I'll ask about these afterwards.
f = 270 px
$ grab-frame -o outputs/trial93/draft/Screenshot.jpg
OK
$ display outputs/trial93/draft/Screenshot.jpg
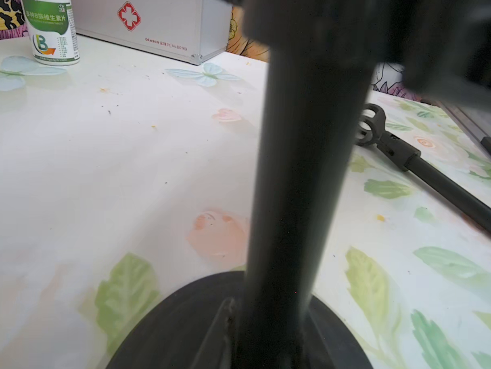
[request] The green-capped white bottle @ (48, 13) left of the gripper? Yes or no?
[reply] yes
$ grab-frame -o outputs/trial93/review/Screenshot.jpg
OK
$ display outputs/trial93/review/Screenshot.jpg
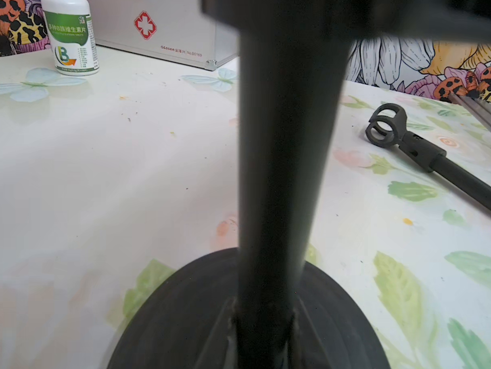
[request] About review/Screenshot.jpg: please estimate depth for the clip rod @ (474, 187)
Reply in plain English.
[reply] The clip rod @ (474, 187) sits 24.4 cm from the camera.
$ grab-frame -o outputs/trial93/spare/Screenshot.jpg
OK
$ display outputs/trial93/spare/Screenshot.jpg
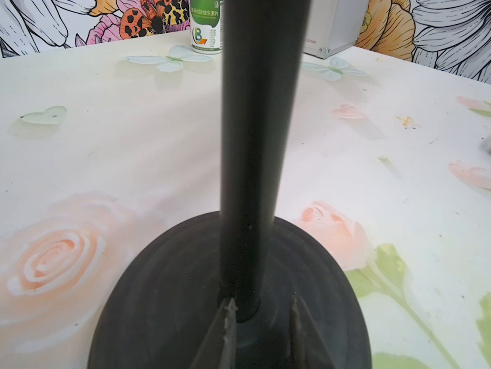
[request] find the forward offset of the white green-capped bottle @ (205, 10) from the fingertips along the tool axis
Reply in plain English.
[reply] The along-axis distance from the fingertips to the white green-capped bottle @ (205, 10) works out to 37.7 cm.
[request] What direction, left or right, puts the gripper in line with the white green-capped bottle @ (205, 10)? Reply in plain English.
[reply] From the hand's current position, the white green-capped bottle @ (205, 10) is to the left.
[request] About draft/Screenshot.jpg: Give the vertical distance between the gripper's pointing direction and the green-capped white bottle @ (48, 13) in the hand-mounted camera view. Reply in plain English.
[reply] The vertical component of the green-capped white bottle @ (48, 13)'s offset from the gripper axis, in the wrist image, is 8.8 cm up.
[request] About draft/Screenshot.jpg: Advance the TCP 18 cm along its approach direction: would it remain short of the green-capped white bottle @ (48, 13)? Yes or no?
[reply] yes
